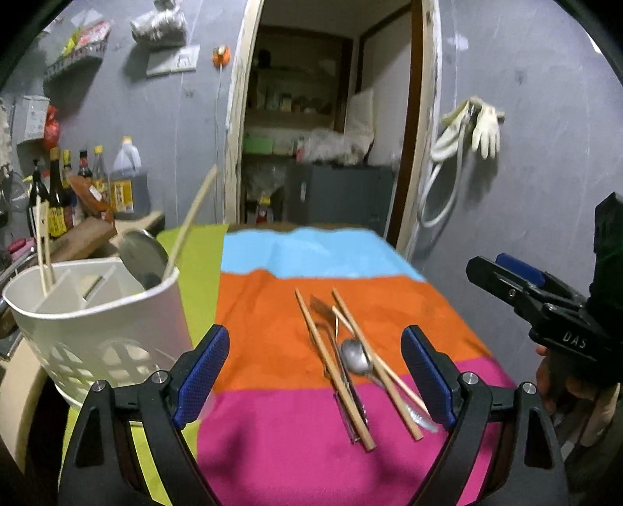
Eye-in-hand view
distance from the metal spoon at (356, 360) to the striped cloth at (272, 428):
11.2 centimetres
z offset the fork at (323, 311) from the metal spoon at (356, 360):
6.3 centimetres
range delta point (335, 175) minus the striped cloth at (272, 428):
97.4 centimetres
